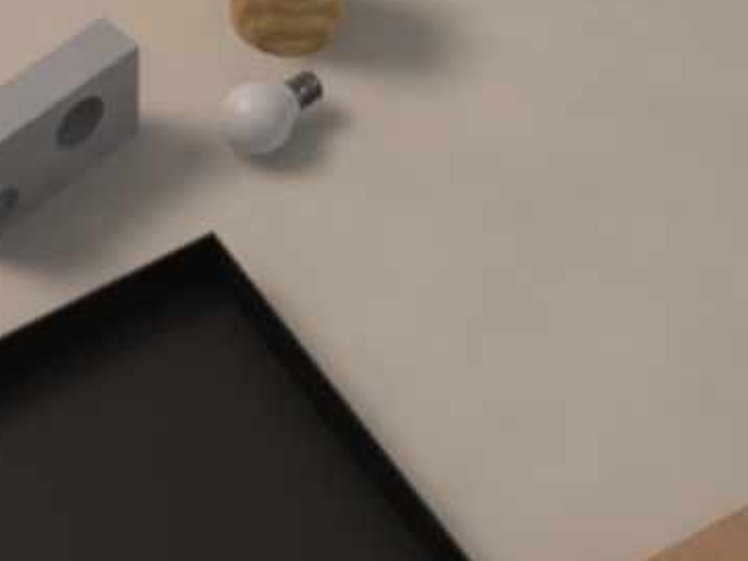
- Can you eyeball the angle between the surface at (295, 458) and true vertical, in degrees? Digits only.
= 90
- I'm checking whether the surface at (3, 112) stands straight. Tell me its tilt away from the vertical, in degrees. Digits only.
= 90
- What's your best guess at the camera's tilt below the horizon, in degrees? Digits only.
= 56
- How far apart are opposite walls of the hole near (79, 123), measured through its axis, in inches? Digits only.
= 1.0
